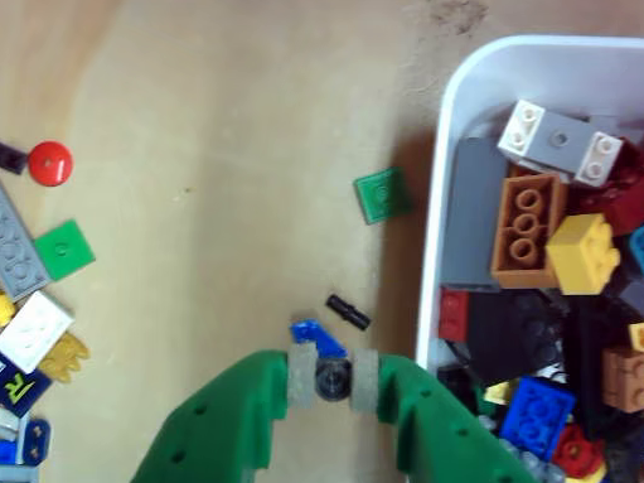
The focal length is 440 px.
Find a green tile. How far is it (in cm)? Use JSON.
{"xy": [63, 247], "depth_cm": 19.0}
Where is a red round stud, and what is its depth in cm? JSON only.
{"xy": [48, 159], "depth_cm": 18.9}
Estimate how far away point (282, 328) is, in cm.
18.7
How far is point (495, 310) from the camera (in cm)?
15.9
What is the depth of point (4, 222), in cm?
18.6
